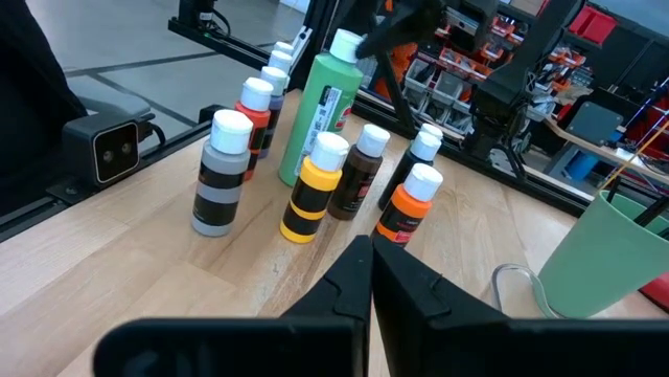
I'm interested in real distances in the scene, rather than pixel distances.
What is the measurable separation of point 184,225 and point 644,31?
15.608 feet

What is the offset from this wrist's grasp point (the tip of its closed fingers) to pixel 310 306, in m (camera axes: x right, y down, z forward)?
(-0.015, 0.003, -0.047)

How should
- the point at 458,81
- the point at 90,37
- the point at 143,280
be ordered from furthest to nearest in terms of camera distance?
the point at 90,37, the point at 458,81, the point at 143,280

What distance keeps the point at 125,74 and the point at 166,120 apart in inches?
23.76

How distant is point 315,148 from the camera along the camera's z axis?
26.5 cm

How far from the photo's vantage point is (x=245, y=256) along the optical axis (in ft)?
0.886

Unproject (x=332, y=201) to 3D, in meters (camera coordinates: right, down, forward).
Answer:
(-0.003, 0.011, 0.350)

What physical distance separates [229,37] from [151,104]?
1.649 metres

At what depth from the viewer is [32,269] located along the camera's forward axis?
0.664ft

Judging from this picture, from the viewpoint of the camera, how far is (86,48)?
2.306 metres

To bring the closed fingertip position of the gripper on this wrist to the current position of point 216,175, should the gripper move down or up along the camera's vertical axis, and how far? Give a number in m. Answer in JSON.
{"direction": "up", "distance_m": 0.029}

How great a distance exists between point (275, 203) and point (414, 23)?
0.213m

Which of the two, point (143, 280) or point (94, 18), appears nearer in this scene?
point (143, 280)

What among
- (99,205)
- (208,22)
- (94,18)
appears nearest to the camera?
(99,205)

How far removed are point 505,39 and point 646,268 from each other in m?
1.965

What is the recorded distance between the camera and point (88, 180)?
256mm

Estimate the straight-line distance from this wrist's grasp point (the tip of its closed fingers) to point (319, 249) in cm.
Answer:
20.2

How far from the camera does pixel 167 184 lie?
11.93 inches

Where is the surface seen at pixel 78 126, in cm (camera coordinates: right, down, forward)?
(-18.3, -4.6, 24.0)

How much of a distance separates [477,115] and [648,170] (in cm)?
189.5

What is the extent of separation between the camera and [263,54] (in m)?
0.663

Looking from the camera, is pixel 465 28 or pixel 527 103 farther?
pixel 527 103

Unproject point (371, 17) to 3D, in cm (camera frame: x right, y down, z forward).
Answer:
(3.5, -17.0, 33.2)

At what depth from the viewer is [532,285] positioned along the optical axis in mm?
383

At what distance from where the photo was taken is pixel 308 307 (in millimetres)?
62

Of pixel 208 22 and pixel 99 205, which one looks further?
pixel 208 22

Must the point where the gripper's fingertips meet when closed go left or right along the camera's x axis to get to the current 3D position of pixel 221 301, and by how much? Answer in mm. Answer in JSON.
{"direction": "left", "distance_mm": 89}
